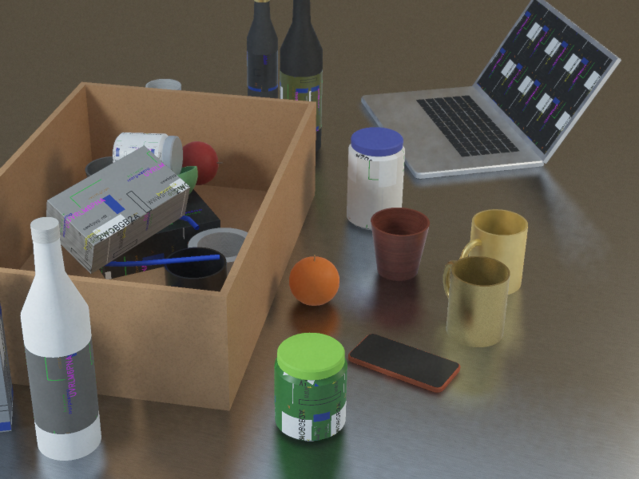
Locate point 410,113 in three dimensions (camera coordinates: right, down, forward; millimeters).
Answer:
(177, -243, 2262)

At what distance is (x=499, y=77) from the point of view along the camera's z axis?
91.16 inches

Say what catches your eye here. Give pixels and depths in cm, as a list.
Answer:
- jar [310,386]: 138.0 cm
- box [118,207]: 155.2 cm

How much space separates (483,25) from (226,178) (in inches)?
39.53

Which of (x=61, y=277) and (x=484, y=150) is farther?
(x=484, y=150)

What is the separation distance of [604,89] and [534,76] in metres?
0.272

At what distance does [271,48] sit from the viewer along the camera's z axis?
2.236 meters

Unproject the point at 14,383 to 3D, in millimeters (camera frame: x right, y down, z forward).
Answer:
(-395, 187, 1519)

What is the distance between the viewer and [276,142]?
6.375ft

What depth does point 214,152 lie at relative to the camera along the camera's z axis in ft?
6.155

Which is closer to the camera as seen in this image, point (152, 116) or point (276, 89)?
point (152, 116)

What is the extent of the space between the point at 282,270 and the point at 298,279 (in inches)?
3.86

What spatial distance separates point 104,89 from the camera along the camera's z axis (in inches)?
76.81

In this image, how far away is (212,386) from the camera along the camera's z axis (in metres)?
1.463

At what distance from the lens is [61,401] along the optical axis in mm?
1348

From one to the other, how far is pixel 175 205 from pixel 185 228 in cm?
15.5

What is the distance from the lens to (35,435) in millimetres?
1430

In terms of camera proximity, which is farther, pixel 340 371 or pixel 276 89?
pixel 276 89
